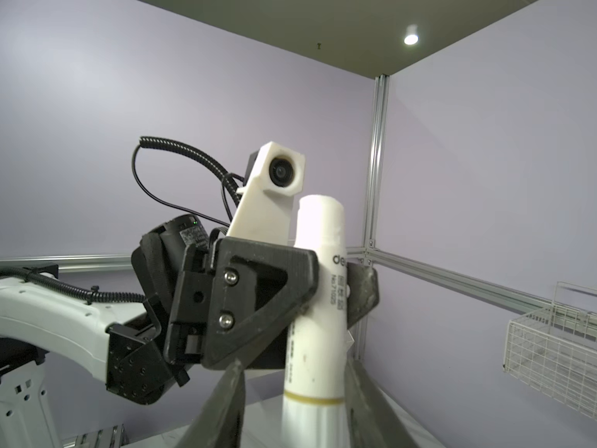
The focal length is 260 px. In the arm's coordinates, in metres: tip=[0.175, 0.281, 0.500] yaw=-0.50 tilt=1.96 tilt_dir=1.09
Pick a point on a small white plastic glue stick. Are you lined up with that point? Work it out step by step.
Small white plastic glue stick: at (313, 411)
Going straight down, the gripper lands at: (293, 388)
Offset right in the picture: about 0.007 m
Offset up in the picture: about -0.003 m
Picture right, in the arm's axes = (cos(yaw), sin(yaw)) = (cos(-0.50), sin(-0.50)) = (0.878, -0.479)
Picture up, in the arm's axes = (-sin(yaw), cos(yaw)) = (0.479, 0.878)
Move = offset right * picture right + offset up * picture up = 0.007 * (0.878, -0.479) + (-0.003) * (0.479, 0.878) = (0.005, -0.006) m
Target = tip + move = (0.175, 0.281) + (0.005, -0.006) = (0.180, 0.275) m
Length of the move = sqrt(0.005^2 + (-0.006)^2) = 0.008 m
Lined up (within 0.02 m)? 0.008 < 0.02, so yes
